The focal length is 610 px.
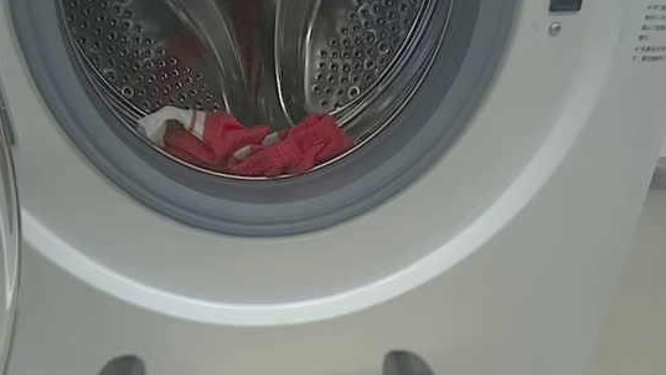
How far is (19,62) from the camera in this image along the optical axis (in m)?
0.37

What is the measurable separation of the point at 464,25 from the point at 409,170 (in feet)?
0.34

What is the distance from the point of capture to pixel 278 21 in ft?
2.35

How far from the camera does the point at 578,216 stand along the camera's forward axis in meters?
0.48

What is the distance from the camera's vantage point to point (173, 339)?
1.526 feet

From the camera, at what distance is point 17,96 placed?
381 millimetres

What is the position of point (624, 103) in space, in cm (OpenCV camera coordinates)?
(19.4, -5.4, 44.5)

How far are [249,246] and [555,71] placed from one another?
0.24m

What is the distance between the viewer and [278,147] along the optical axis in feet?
1.65

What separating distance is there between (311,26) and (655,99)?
14.70 inches

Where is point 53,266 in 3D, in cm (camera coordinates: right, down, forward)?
(-20.2, 5.7, 41.6)

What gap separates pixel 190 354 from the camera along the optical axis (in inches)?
18.72

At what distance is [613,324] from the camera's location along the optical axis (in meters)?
0.83

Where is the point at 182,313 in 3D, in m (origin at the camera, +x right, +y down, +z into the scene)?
(-0.118, 0.100, 0.459)

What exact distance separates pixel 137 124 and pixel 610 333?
0.66 meters

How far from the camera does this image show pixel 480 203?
0.48 m

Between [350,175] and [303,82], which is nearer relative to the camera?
[350,175]

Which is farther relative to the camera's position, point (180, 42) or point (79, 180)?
point (180, 42)

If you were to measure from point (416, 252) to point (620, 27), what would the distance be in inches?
7.95

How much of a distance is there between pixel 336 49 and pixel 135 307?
393 millimetres
